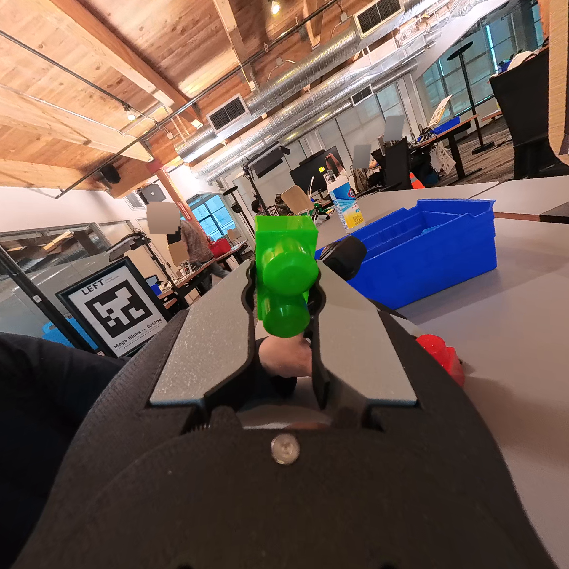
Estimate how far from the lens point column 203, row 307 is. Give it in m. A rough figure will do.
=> 0.1 meters
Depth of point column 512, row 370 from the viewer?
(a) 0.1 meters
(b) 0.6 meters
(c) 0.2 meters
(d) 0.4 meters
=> c
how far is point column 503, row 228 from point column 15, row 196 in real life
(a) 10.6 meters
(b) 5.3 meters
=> b
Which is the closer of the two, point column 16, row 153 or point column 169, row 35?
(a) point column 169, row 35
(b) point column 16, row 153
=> a
